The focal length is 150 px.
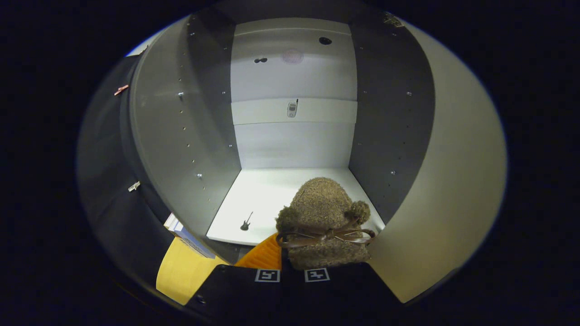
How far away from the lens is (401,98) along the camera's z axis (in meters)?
0.165

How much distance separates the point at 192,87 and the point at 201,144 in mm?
122

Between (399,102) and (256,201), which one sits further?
(256,201)

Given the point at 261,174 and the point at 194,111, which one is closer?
the point at 194,111

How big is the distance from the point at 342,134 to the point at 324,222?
347 mm

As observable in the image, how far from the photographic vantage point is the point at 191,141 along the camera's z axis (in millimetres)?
199

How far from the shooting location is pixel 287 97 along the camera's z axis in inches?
13.39

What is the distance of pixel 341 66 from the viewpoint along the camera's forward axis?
0.285 metres

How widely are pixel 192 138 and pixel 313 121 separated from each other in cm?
29.8

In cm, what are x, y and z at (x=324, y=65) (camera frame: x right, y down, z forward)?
(8.1, -30.8, 28.8)

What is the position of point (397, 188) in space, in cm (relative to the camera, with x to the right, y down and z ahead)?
(17.8, 3.9, 20.7)

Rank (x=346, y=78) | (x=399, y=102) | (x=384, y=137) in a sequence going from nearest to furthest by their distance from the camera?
(x=399, y=102), (x=384, y=137), (x=346, y=78)

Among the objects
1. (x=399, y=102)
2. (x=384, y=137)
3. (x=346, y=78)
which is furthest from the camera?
(x=346, y=78)

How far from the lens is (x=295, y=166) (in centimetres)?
45.6

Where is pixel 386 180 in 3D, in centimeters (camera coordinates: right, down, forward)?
(17.8, 2.5, 24.3)

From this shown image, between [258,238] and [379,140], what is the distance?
1.032 ft

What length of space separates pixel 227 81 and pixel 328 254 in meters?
0.431

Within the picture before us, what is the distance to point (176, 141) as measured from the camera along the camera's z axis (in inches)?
6.34

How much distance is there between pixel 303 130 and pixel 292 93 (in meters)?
0.119

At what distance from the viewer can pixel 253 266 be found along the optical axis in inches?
2.95

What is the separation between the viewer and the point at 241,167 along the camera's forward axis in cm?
44.6

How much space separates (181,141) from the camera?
173 mm

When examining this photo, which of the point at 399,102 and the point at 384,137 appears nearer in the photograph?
the point at 399,102
